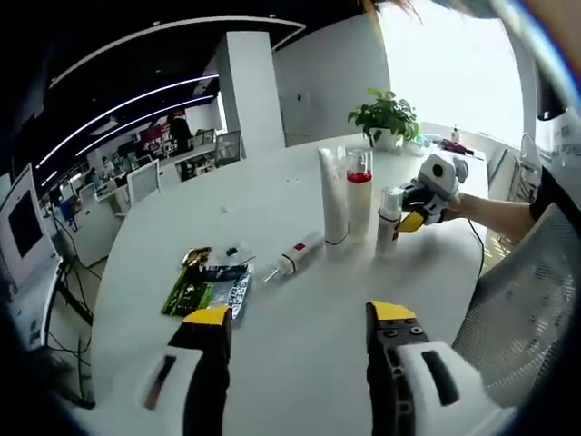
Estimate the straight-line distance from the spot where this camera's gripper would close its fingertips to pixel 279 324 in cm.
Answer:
13.1

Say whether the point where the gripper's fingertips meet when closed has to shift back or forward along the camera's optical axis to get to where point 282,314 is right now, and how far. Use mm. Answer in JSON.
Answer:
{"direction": "forward", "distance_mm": 109}

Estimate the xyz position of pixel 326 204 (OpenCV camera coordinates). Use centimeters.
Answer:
(4.5, -1.8, 26.4)

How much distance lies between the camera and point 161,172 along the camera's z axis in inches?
70.57

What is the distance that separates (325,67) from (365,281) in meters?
3.301

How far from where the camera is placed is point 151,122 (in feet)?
11.730

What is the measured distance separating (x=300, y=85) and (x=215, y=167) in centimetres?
224.9

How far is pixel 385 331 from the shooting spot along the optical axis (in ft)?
0.242

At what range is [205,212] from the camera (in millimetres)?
538

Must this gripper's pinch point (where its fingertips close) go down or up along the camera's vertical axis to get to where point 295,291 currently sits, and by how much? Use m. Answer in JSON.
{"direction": "down", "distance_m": 0.056}

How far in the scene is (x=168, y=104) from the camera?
3.745m

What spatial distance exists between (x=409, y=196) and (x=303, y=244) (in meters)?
0.203

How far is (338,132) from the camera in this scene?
9.276 ft

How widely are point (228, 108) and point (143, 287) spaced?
307.6 centimetres

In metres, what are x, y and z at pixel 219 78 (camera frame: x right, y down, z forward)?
(-1.271, -2.368, 2.437)

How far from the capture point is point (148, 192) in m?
1.401

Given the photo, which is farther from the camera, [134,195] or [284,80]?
[284,80]

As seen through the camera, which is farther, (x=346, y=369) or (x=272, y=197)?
(x=272, y=197)

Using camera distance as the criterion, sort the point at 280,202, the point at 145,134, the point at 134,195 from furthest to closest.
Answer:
the point at 145,134 > the point at 134,195 > the point at 280,202

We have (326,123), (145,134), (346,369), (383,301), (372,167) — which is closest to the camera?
(346,369)

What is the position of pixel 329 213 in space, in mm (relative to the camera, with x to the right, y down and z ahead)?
(51, -6, 270)

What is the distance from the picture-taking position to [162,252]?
38.8 centimetres

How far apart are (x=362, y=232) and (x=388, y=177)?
36.7 centimetres

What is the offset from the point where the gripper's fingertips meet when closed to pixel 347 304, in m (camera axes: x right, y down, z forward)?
(0.074, 0.066, 0.108)

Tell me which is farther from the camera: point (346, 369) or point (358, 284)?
point (358, 284)

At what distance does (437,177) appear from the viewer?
0.845ft

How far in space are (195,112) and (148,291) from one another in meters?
5.757
